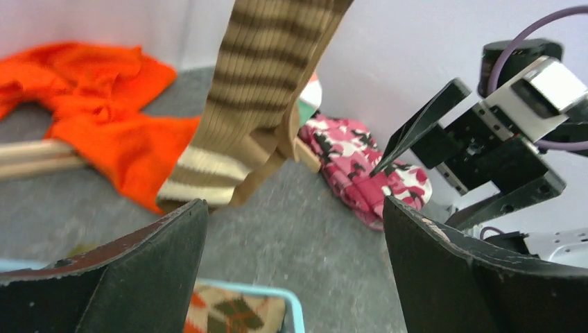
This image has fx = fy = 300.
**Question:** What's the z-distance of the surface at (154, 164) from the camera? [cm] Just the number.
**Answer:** 42.5

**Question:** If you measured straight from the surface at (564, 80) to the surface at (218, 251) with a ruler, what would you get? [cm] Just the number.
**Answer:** 40.2

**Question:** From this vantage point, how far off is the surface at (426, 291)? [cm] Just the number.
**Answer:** 9.8

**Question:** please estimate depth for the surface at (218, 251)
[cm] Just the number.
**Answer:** 40.1

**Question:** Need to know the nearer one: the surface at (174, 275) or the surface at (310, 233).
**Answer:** surface at (174, 275)

